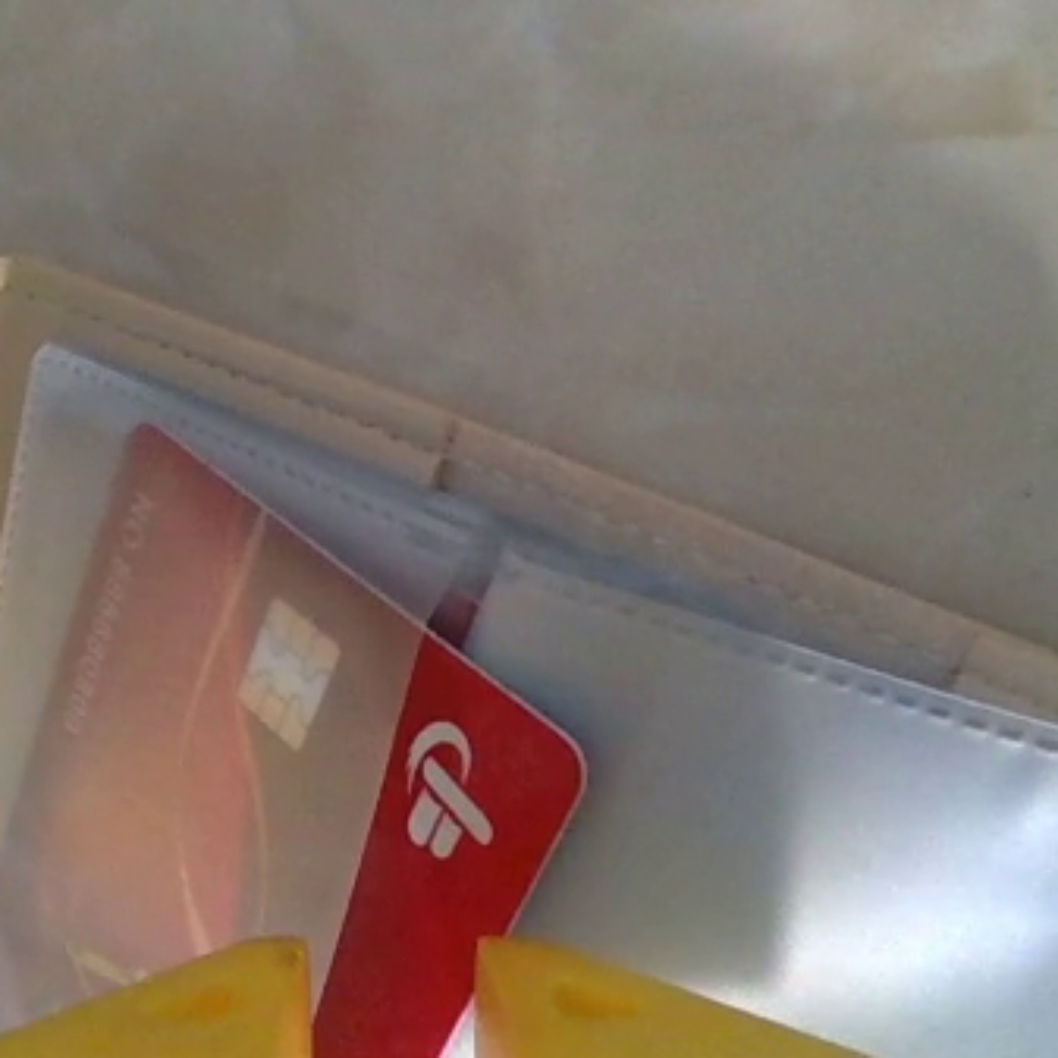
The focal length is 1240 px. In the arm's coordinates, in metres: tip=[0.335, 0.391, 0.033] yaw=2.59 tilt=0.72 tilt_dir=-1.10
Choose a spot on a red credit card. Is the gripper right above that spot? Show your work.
Red credit card: pixel (324, 711)
Where the gripper would land: (444, 966)
Offset right in the image ≈ -0.017 m
Offset up in the image ≈ 0.018 m
Image right, in the arm's axes = (cos(yaw), sin(yaw)) = (cos(2.59), sin(2.59)) = (-0.852, 0.524)
Image up, in the arm's axes = (-sin(yaw), cos(yaw)) = (-0.524, -0.852)
Move = offset right × image right + offset up × image up = -0.017 × (-0.852, 0.524) + 0.018 × (-0.524, -0.852) = (0.005, -0.024) m
Target = tip + move = (0.335, 0.391) + (0.005, -0.024) = (0.340, 0.367) m
Length of the move = √(0.005² + (-0.024)²) = 0.025 m
Lined up (within 0.02 m)? 0.025 ≥ 0.02, so no
